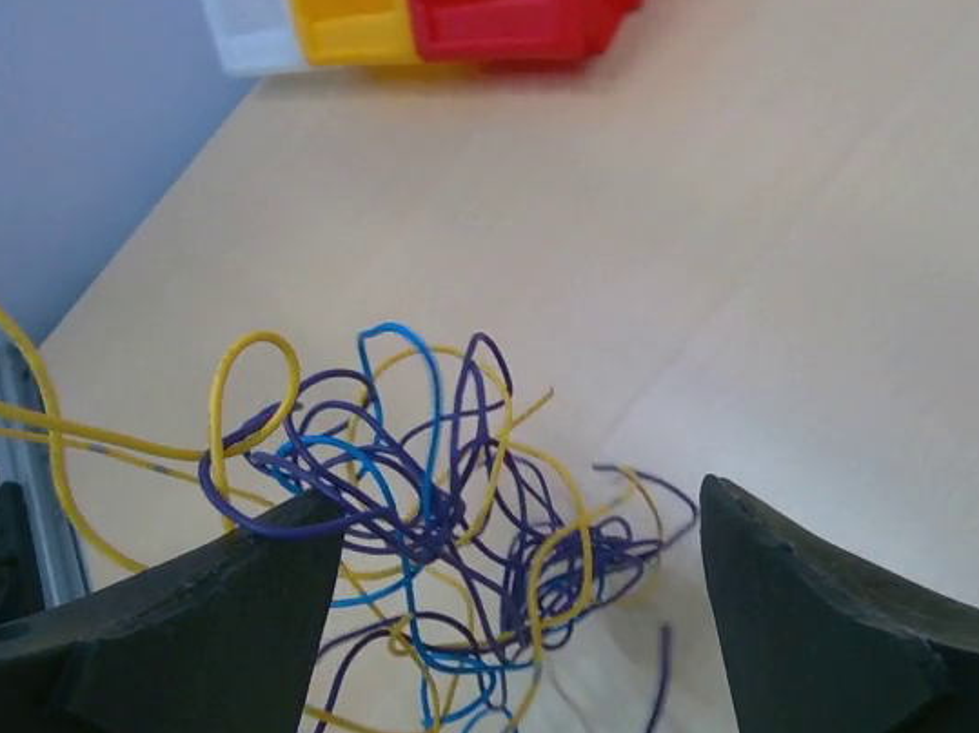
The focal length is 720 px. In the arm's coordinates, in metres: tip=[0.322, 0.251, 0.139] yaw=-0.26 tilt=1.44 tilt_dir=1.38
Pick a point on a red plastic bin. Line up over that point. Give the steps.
Red plastic bin: pixel (474, 9)
Where the gripper would land: (700, 620)
Offset right in the picture ≈ -0.067 m
Offset up in the picture ≈ 0.328 m
Picture right, in the arm's axes = (cos(yaw), sin(yaw)) = (cos(-0.26), sin(-0.26)) = (0.966, -0.257)
Picture up, in the arm's axes = (-sin(yaw), cos(yaw)) = (0.257, 0.966)
Move = offset right · picture right + offset up · picture up = -0.067 · (0.966, -0.257) + 0.328 · (0.257, 0.966) = (0.020, 0.334) m
New position = tip + move = (0.322, 0.251) + (0.020, 0.334) = (0.342, 0.585) m
Length of the move = √(0.020² + 0.334²) = 0.335 m
Lined up already (within 0.02 m)? 0.335 ≥ 0.02, so no
